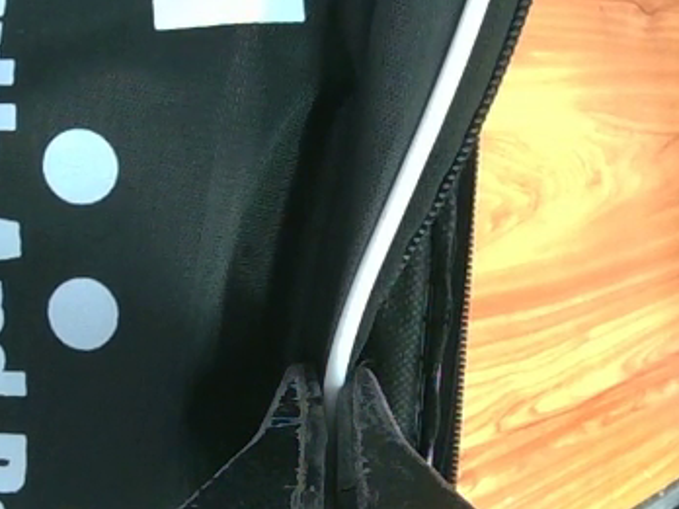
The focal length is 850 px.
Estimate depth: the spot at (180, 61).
14.2 centimetres.
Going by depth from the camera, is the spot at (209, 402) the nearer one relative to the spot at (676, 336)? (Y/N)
Y.
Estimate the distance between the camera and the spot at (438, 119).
12.8 centimetres.
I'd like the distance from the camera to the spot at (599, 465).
40.3 centimetres.
